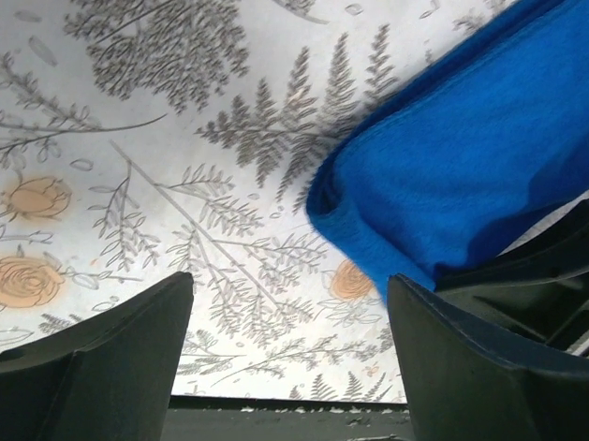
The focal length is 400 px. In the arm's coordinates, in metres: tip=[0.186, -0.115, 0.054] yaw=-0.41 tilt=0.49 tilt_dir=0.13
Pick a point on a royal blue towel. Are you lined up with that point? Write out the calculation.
Royal blue towel: at (496, 138)
Spot straight below the gripper: (243, 209)
Gap right in the picture ≈ 0.138 m
Gap up in the picture ≈ 0.018 m
Picture right, in the arm's axes = (cos(yaw), sin(yaw)) = (cos(-0.41), sin(-0.41)) = (0.917, -0.399)
Picture up, in the arm's axes = (-sin(yaw), cos(yaw)) = (0.399, 0.917)
Move = gap right × picture right + gap up × picture up = 0.138 × (0.917, -0.399) + 0.018 × (0.399, 0.917) = (0.134, -0.039) m
New position = tip + move = (0.186, -0.115) + (0.134, -0.039) = (0.320, -0.154) m
Distance to move = √(0.134² + (-0.039)²) = 0.140 m
Lined up (within 0.02 m)? 0.140 ≥ 0.02, so no
